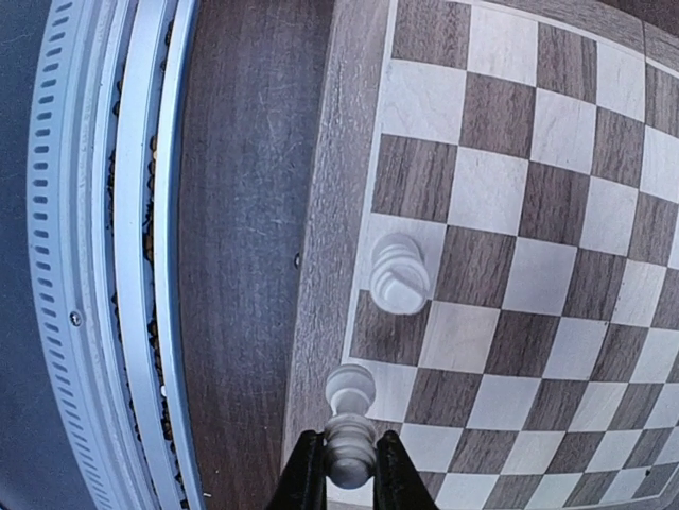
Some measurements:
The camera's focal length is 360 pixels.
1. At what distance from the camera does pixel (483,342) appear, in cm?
approximately 14.1 centimeters
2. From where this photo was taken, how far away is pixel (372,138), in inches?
approximately 5.2 inches
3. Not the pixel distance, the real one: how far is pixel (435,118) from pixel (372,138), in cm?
approximately 2.5 centimeters
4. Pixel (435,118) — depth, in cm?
approximately 12.7 centimeters
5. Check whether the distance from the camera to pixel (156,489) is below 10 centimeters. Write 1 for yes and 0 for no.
0
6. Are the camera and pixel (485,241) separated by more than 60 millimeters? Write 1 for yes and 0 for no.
1
